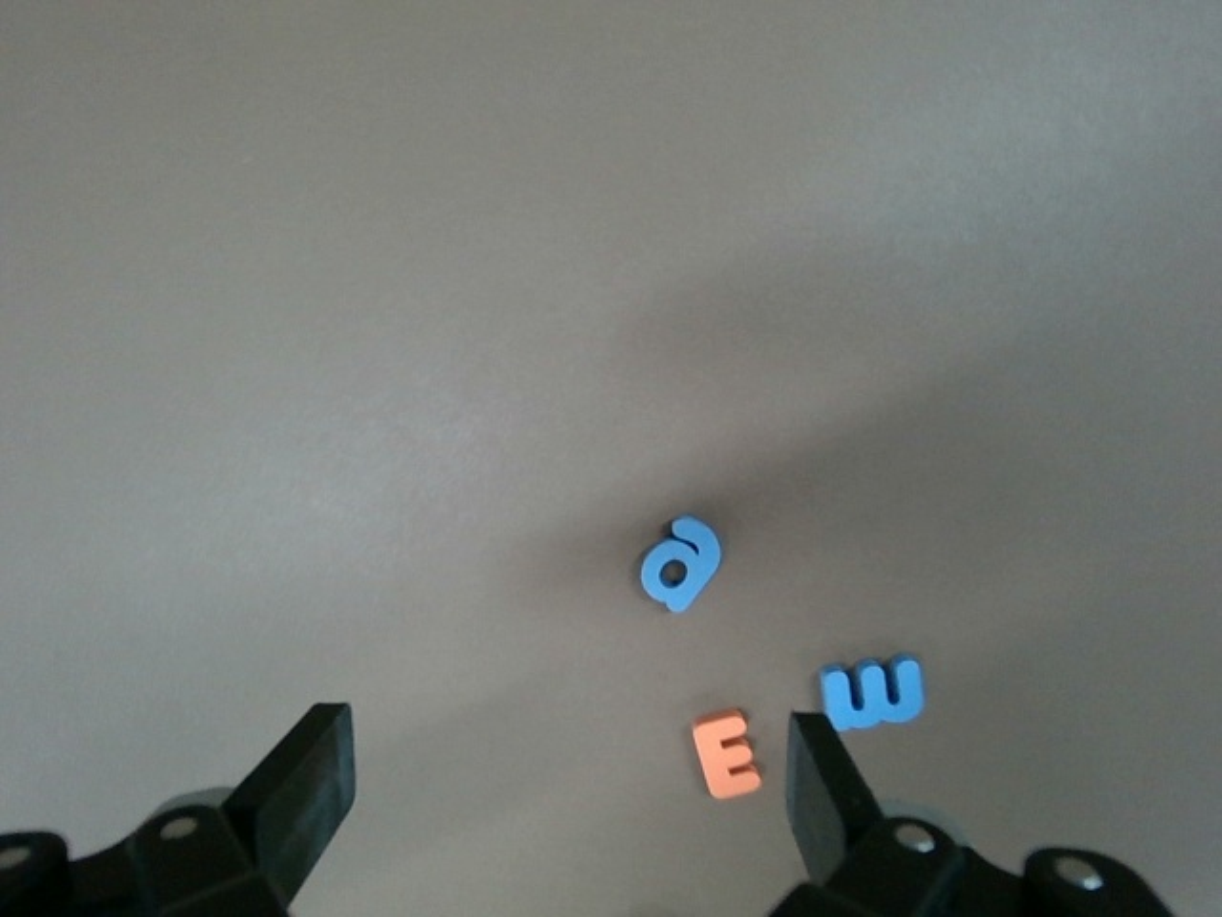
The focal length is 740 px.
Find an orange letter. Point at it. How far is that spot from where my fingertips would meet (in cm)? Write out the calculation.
Where the fingertips would meet: at (570, 746), depth ≈ 16.4 cm
Orange letter: at (718, 734), depth ≈ 28.6 cm
Forward = object depth - fingertip depth = 28.6 - 16.4 = 12.2 cm
Right of the fingertips ≈ 5.0 cm
Down from the fingertips ≈ 4.2 cm
Distance = √(forward² + right² + down²) = √(12.2² + 5.0² + 4.2²) = 13.8 cm
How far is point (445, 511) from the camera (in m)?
0.286
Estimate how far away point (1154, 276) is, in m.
0.273
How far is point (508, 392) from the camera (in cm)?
28.0
